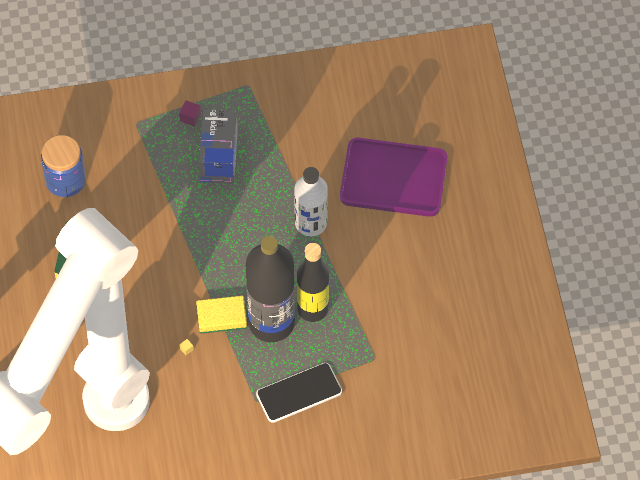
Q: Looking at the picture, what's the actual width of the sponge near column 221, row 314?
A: 0.06 metres
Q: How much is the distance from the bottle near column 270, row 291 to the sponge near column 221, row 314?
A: 0.21 metres
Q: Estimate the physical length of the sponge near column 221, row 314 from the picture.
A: 0.09 metres
